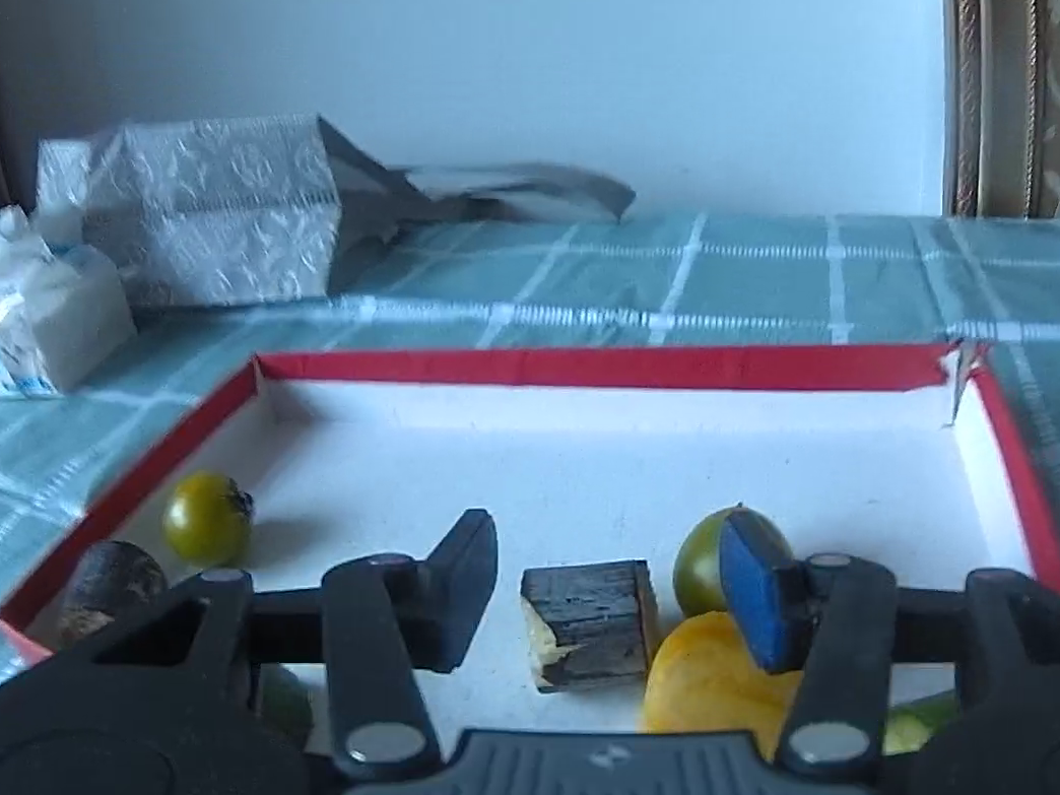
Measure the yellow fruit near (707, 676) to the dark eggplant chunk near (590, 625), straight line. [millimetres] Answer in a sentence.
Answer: That's roughly 32 millimetres.
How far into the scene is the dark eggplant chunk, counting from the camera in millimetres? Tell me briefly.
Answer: 180 millimetres from the camera.
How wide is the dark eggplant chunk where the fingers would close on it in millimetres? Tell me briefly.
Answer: Around 33 millimetres across.
